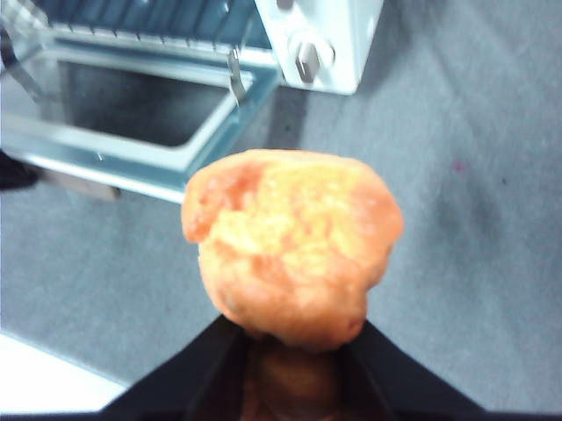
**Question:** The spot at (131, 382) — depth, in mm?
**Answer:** 335 mm

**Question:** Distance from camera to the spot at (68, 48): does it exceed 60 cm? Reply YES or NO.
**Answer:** NO

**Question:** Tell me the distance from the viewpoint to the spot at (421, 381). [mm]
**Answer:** 73 mm

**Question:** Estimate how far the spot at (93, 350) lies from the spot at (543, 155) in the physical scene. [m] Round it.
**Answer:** 0.41 m

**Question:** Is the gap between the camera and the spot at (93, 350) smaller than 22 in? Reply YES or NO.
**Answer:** YES

